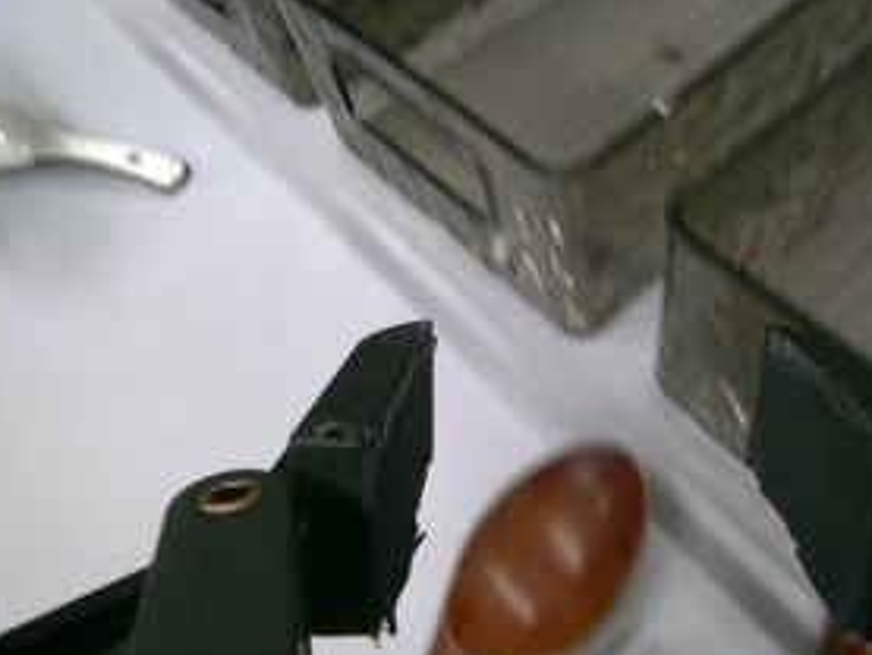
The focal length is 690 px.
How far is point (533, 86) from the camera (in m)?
0.30
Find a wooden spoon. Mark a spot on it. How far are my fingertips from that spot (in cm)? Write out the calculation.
Where the fingertips would meet: pixel (579, 361), depth ≈ 11.2 cm
Wooden spoon: pixel (555, 540), depth ≈ 17.3 cm
Forward = object depth - fingertip depth = 17.3 - 11.2 = 6.1 cm
Right of the fingertips ≈ -0.1 cm
Down from the fingertips ≈ 4.9 cm
Distance = √(forward² + right² + down²) = √(6.1² + (-0.1)² + 4.9²) = 7.8 cm
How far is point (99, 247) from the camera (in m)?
0.28
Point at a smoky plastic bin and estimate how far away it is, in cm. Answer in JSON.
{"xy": [546, 77], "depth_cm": 29.9}
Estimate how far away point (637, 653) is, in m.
0.17
